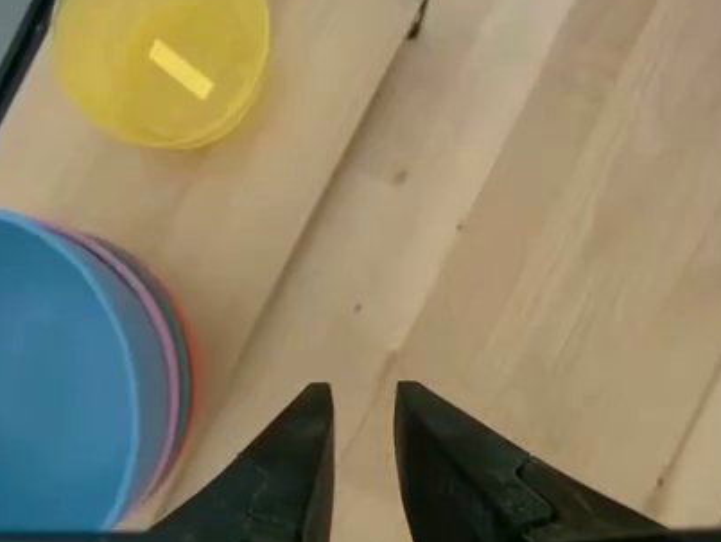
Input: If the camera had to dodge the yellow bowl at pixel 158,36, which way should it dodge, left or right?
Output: right
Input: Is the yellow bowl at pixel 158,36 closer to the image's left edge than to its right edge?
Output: yes
